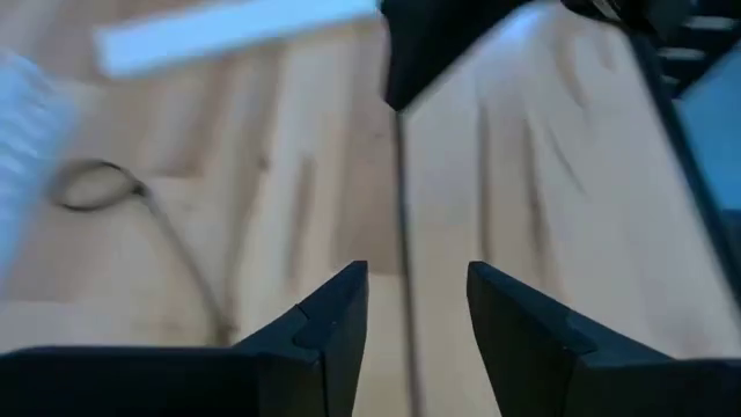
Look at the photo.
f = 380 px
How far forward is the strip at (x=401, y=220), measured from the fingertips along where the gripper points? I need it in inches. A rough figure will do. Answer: ~5 in
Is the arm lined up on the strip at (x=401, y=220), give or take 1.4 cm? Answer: No
